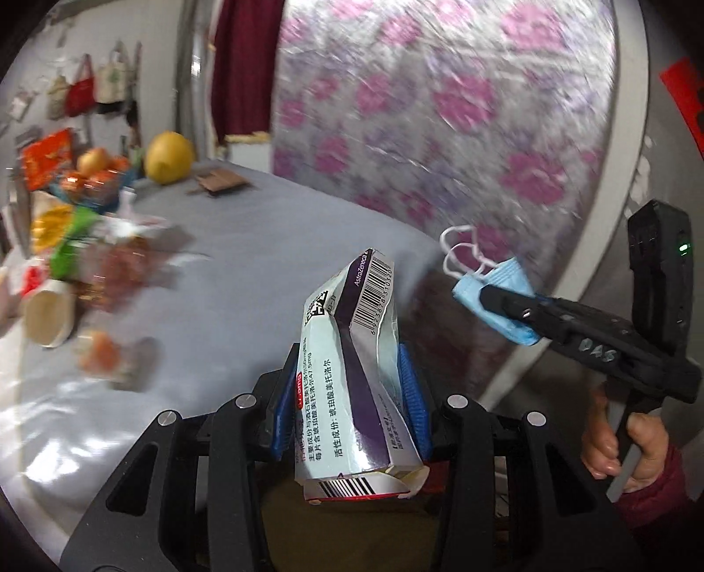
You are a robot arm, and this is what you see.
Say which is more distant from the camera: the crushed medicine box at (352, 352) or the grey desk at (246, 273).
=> the grey desk
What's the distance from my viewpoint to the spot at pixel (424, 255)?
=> approx. 32.1 cm
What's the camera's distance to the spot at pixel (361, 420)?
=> approx. 7.1 cm
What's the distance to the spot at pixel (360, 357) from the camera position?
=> approx. 9.5 cm
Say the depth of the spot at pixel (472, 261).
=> approx. 47.8 cm
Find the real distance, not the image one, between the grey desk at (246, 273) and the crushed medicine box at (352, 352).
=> approx. 21.3 cm
